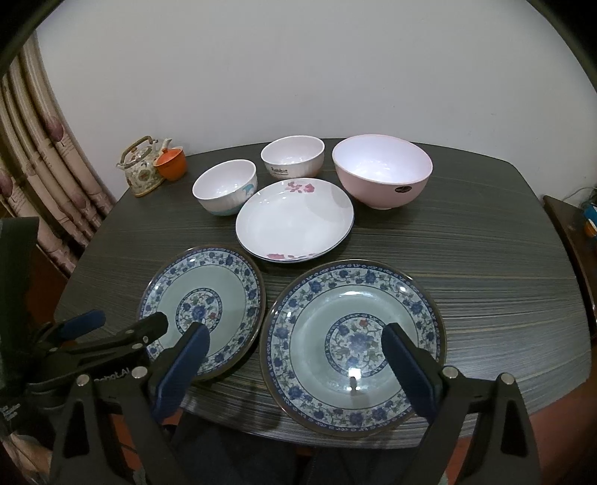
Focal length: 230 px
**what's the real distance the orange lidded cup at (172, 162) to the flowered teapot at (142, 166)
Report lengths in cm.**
10.0 centimeters.

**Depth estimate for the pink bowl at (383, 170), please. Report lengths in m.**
0.350 meters.

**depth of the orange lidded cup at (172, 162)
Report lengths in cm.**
46.8 centimeters.

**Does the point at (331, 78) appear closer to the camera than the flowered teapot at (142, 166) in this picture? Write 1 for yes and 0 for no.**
1

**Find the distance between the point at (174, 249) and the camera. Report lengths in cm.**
36.4 centimeters.

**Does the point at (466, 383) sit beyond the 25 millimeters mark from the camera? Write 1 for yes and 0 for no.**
1

